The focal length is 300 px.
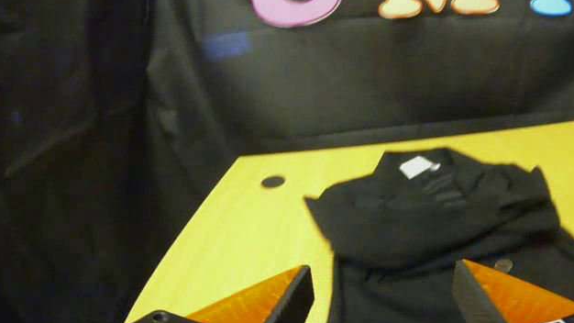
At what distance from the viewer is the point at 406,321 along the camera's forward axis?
0.764ft

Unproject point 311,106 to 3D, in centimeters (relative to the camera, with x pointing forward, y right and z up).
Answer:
(79.7, 6.5, 17.2)

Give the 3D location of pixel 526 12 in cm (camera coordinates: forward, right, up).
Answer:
(50.4, 64.6, 48.2)

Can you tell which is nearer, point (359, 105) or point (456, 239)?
point (456, 239)

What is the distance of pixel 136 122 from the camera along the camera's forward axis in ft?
2.39

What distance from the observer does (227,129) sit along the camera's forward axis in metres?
0.90

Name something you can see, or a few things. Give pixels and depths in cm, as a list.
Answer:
- black buttoned garment (423, 230): 30.1 cm

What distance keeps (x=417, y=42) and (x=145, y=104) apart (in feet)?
2.59

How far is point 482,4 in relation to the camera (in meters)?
0.54

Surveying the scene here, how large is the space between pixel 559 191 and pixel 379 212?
292mm

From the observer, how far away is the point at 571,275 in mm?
171

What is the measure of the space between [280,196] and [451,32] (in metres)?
0.63

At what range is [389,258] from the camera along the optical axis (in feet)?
0.93

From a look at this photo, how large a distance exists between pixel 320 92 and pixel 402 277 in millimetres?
610

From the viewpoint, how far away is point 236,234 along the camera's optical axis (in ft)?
1.44

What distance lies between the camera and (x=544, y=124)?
64.4 centimetres

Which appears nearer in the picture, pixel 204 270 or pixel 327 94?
pixel 204 270

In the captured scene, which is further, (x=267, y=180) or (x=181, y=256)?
(x=267, y=180)
